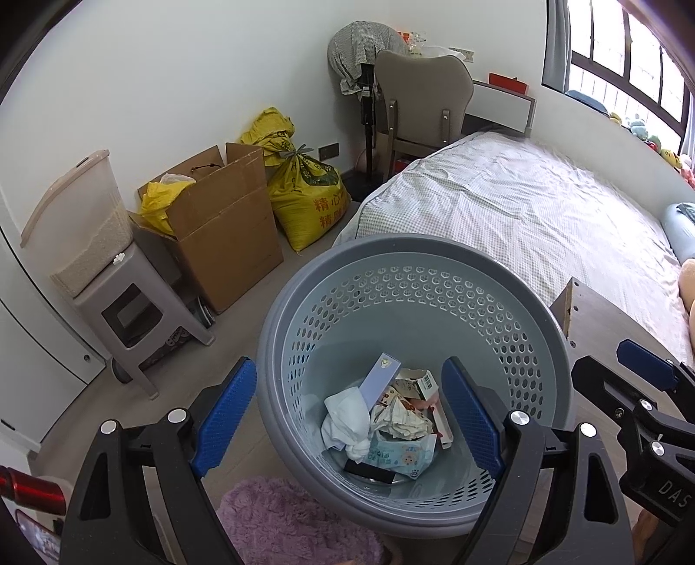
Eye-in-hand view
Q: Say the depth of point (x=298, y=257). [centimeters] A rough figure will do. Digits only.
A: 121
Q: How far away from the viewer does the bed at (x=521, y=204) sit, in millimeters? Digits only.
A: 543
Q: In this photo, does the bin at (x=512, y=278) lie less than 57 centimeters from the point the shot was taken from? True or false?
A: True
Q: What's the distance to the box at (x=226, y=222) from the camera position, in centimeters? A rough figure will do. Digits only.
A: 80
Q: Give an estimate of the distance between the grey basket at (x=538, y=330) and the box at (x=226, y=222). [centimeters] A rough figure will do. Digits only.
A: 88
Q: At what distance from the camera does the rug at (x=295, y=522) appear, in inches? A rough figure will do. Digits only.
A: 8
